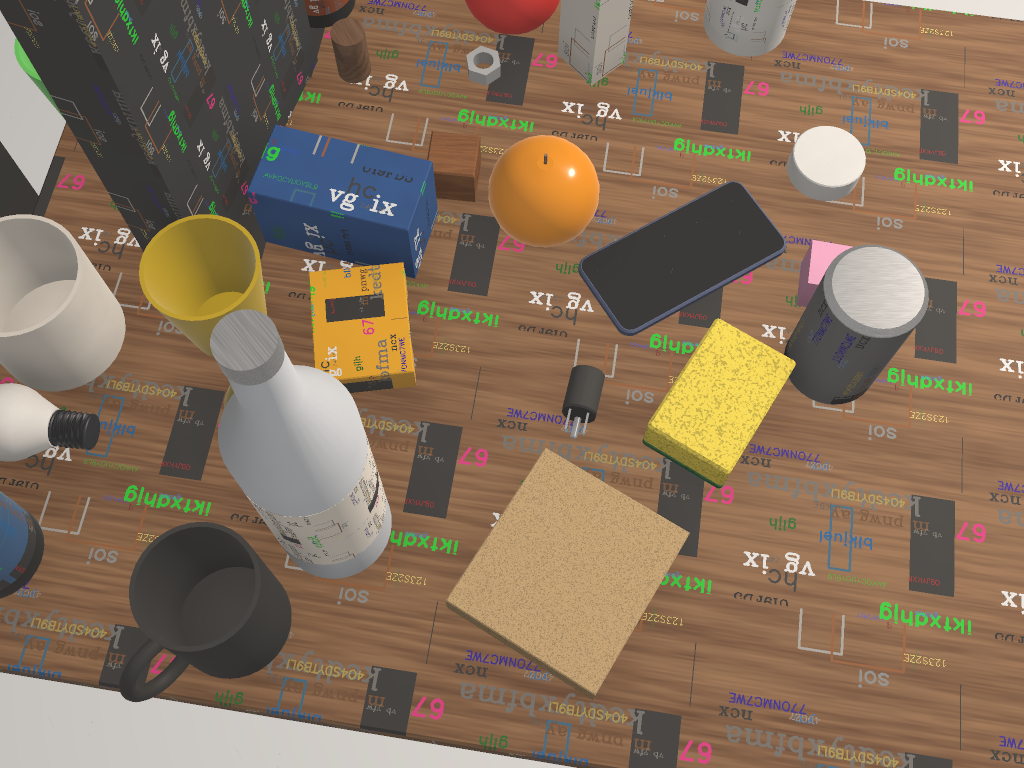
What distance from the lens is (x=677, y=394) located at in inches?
30.95

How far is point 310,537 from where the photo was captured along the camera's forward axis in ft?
2.209

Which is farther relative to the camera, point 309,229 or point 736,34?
point 736,34

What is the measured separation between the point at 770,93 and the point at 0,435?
632 millimetres

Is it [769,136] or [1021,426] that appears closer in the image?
[1021,426]

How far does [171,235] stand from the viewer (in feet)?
2.553

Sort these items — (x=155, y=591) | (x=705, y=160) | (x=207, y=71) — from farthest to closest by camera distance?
(x=705, y=160), (x=207, y=71), (x=155, y=591)

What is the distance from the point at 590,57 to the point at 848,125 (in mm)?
213

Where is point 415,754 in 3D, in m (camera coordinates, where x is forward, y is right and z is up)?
(1.474, -0.124, -0.476)

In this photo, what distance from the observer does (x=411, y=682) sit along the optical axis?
2.447ft

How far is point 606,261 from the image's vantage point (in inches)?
33.73

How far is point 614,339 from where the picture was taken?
2.760 feet

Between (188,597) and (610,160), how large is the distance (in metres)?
0.453

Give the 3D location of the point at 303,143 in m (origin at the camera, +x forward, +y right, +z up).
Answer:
(0.821, -0.149, 0.172)

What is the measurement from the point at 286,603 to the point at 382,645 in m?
0.069

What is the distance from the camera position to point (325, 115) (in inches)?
36.04

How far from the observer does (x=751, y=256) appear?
859mm
